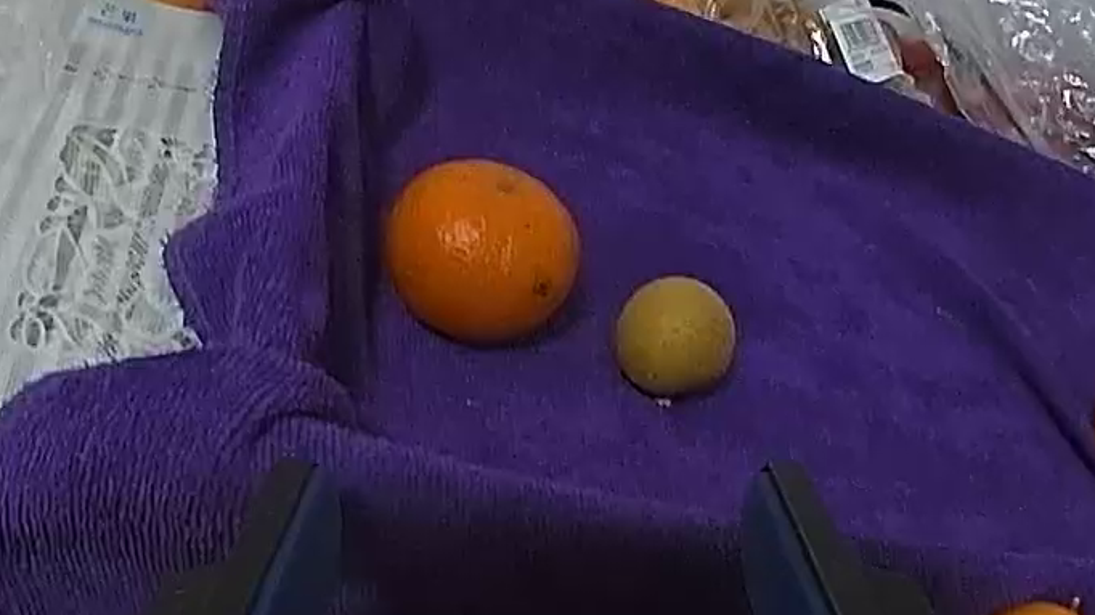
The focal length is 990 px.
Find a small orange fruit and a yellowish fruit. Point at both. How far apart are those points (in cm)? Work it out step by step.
Small orange fruit: pixel (480, 243), depth ≈ 20.1 cm
Yellowish fruit: pixel (678, 331), depth ≈ 21.2 cm
Offset in the image plane ≈ 4.6 cm
Depth offset = 21.2 − 20.1 = 1.1 cm
Total distance = √(offset in the image plane² + depth offset²) = √(4.6² + 1.1²) = 4.7 cm
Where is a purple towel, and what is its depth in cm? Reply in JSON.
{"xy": [936, 294], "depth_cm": 30.4}
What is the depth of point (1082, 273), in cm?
35.2
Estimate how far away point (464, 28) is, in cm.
29.9
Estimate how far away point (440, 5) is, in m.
0.296
